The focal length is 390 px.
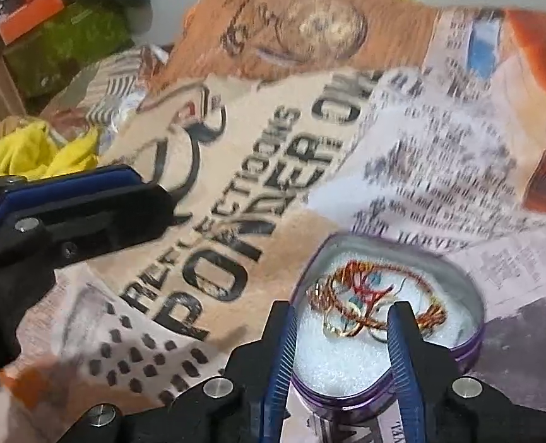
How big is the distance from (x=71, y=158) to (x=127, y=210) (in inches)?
21.21

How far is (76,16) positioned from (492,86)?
153.3 cm

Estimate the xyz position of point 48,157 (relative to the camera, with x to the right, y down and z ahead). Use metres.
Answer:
(-0.412, -0.113, 0.619)

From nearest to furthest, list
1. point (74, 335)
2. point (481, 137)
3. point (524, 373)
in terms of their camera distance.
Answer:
point (524, 373), point (74, 335), point (481, 137)

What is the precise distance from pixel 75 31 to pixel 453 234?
161.1 cm

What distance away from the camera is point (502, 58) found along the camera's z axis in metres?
0.449

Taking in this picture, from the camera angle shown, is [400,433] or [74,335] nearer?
[400,433]

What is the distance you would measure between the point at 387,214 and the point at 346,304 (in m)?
0.077

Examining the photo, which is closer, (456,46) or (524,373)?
(524,373)

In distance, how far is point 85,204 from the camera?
10.0 centimetres

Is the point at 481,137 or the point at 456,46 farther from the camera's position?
the point at 456,46

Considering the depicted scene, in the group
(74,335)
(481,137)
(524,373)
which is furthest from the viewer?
(481,137)

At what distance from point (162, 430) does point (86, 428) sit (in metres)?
0.017

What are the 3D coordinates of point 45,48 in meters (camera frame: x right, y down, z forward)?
(-0.922, -0.656, 1.232)

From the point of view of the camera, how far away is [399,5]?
62.8cm

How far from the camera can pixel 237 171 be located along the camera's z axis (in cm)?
30.7

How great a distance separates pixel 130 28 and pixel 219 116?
162.2cm

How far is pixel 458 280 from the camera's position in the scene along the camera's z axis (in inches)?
7.02

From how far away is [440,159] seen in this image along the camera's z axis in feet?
0.885

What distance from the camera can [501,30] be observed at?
0.496 metres

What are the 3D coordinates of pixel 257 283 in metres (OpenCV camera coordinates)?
(-0.010, 0.038, 0.239)

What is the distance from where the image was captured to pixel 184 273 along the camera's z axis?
24.0 cm

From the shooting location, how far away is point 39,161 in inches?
23.29
